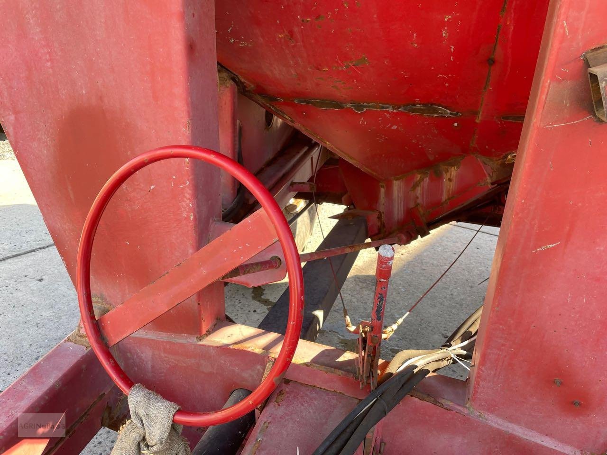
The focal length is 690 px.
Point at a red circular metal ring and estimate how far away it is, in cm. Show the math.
Location: (280, 233)
Edges: (141, 155), (251, 410)
Apparent span = sqrt((251 - 141)^2 + (410 - 155)^2) = 278 px
True span: about 41.0 cm
Depth = focal length * true span / apparent span = 690 * 41.0 / 278 = 101.8 cm
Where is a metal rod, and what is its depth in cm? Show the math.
Location: (312, 255)
Edges: (219, 279), (405, 237)
Apparent span = sqrt((405 - 219)^2 + (279 - 237)^2) = 191 px
True span: about 36.9 cm
Depth = focal length * true span / apparent span = 690 * 36.9 / 191 = 133.3 cm
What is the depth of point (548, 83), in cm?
94.8
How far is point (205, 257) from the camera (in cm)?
105.5
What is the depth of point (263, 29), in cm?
131.0
